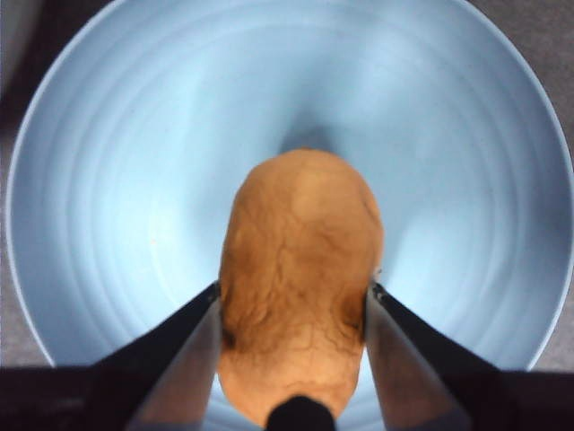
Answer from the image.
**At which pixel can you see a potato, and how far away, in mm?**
[300, 279], 110 millimeters

